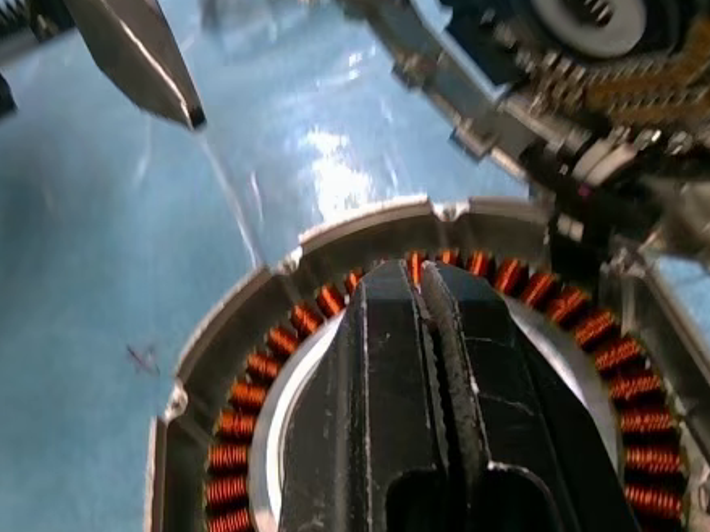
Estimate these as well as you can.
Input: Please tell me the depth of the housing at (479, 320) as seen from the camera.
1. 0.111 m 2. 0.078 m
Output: 2
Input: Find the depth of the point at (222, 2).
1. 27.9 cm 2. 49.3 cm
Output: 1
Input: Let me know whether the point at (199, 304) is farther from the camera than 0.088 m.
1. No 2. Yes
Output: 2
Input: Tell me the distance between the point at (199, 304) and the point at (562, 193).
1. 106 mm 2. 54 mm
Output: 1
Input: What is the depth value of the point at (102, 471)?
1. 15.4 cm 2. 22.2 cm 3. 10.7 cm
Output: 1
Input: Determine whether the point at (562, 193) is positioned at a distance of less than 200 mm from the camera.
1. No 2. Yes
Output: 2
